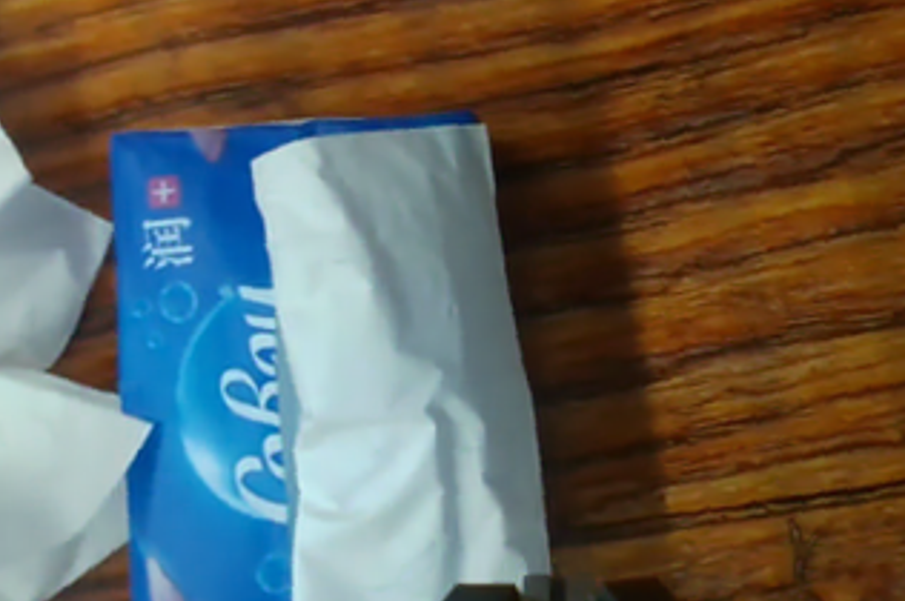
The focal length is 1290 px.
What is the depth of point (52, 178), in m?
0.375
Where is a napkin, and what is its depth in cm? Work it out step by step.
Pixel: (405, 384)
Opposite edges: (280, 399), (526, 378)
Span in the image = sqrt((526 - 280)^2 + (399 - 378)^2) = 247 px
Actual span ≈ 6.1 cm
Distance = focal length * actual span / span in the image = 1290 * 6.1 / 247 = 31.9 cm
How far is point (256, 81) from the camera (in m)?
0.376
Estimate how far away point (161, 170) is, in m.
0.328
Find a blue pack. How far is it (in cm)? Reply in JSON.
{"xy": [193, 273], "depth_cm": 32.4}
